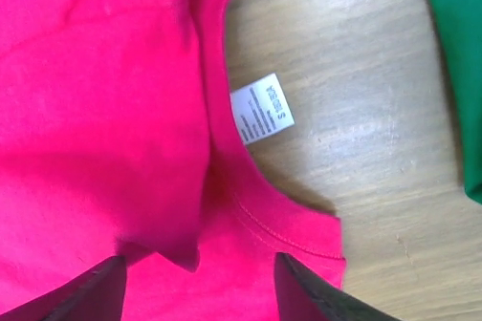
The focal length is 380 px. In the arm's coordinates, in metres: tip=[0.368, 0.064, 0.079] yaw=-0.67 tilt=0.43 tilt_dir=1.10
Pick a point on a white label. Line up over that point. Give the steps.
White label: pixel (260, 109)
Going straight down, the gripper lands at: (211, 208)
Error right in the image ≈ 0.024 m
Error up in the image ≈ 0.051 m
Image right, in the arm's axes = (cos(yaw), sin(yaw)) = (cos(-0.67), sin(-0.67)) = (0.784, -0.621)
Image up, in the arm's axes = (-sin(yaw), cos(yaw)) = (0.621, 0.784)
Move = error right × image right + error up × image up = 0.024 × (0.784, -0.621) + 0.051 × (0.621, 0.784) = (0.050, 0.025) m
Target = tip + move = (0.368, 0.064) + (0.050, 0.025) = (0.418, 0.089) m
Distance to move = √(0.050² + 0.025²) = 0.056 m
Already lined up (within 0.02 m)? 0.056 ≥ 0.02, so no
